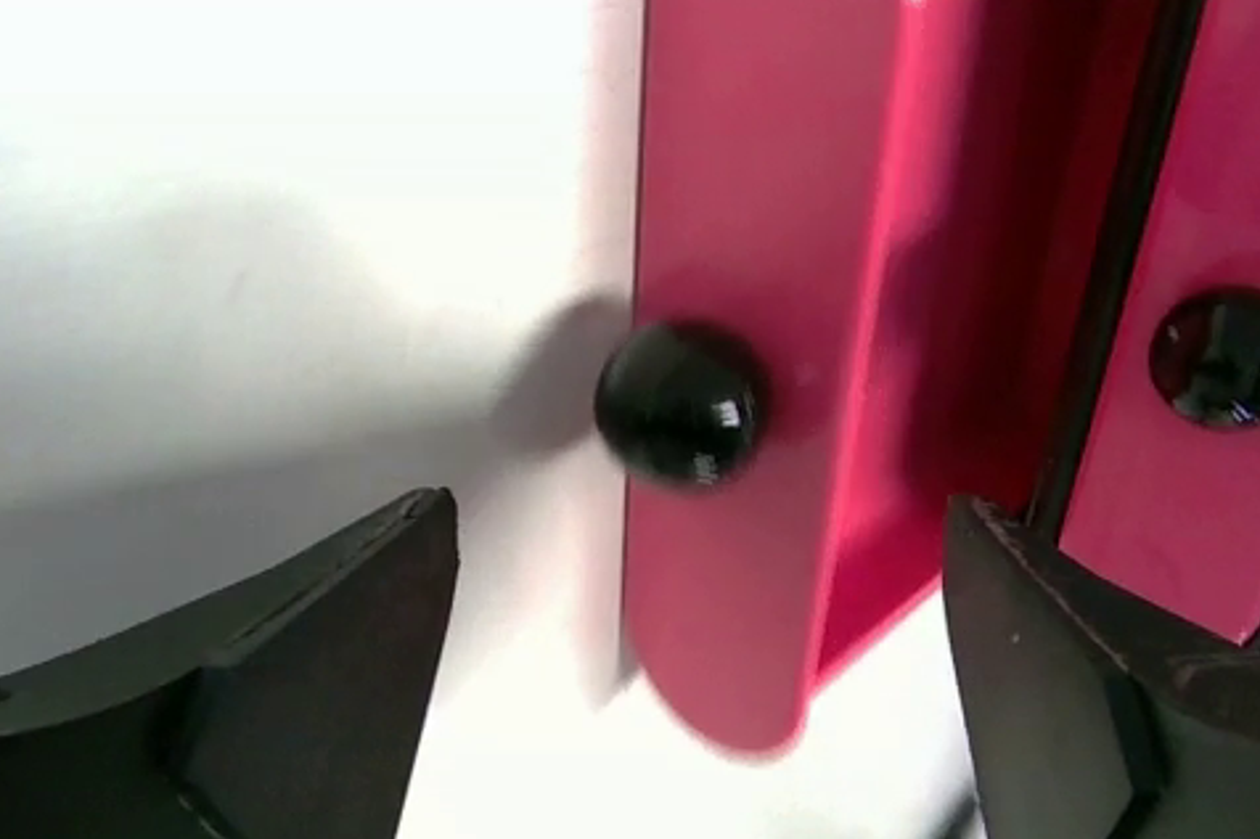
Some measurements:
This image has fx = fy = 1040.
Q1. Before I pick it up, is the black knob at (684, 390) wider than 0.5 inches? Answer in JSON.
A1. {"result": true}

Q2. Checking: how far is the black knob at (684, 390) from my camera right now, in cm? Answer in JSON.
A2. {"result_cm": 16.8}

